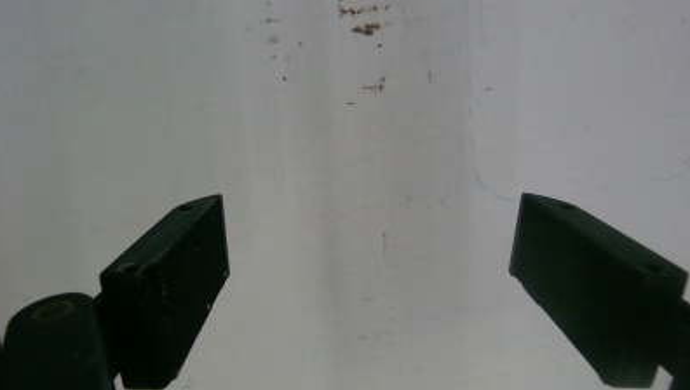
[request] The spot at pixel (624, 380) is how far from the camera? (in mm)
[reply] Roughly 72 mm.
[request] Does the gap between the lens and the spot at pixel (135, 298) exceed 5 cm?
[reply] yes
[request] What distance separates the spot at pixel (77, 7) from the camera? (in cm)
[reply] Close to 19.6 cm.
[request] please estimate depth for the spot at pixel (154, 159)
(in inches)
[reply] Its depth is about 8.4 in.
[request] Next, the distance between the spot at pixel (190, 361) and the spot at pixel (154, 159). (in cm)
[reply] Straight line: 12.9 cm.
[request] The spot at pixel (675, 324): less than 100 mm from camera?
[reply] yes
